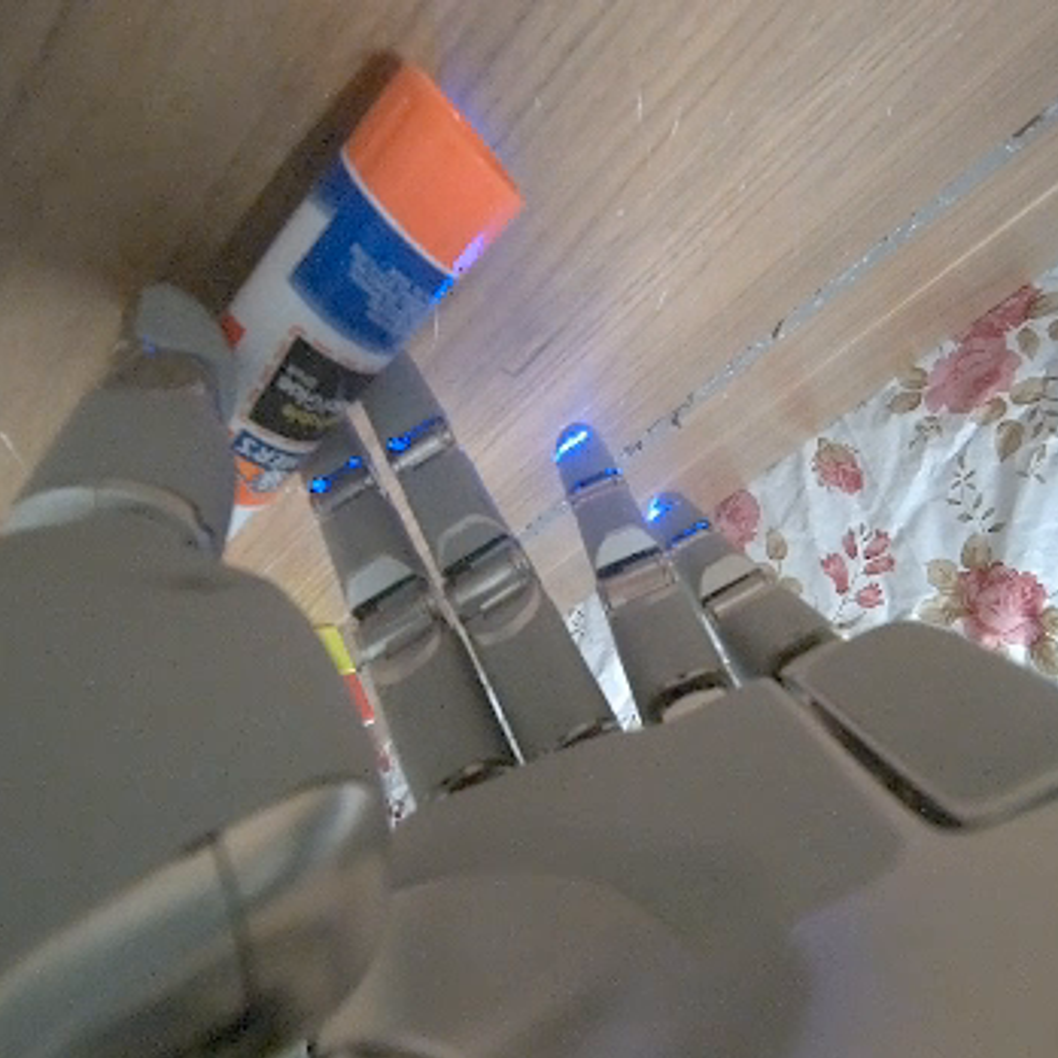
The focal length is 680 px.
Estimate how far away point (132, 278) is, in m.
0.12
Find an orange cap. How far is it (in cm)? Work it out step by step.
Position in the image: (430, 168)
Endpoints: (389, 212), (473, 128)
Apparent size = √((473 - 389)² + (212 - 128)²) = 119 px
Physical size ≈ 1.8 cm
Distance from the camera = focal length × physical size / apparent size = 680 × 1.8 / 119 = 10.3 cm
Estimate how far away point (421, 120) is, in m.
0.10
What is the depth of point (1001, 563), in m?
0.47
